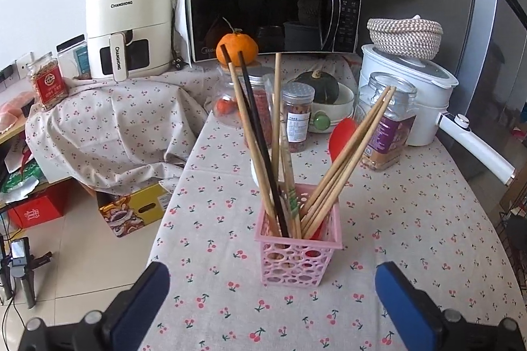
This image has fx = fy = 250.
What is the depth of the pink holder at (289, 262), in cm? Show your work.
Actual size ≈ 7.5 cm
Edge pixels: (260, 248), (341, 242)
Apparent size = √((341 − 260)² + (248 − 242)²) = 81 px
Distance = focal length × actual size ÷ apparent size = 250 × 7.5 ÷ 81 = 23.1 cm
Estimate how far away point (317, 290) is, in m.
0.278
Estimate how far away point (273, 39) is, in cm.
53.6
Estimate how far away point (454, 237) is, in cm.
32.8
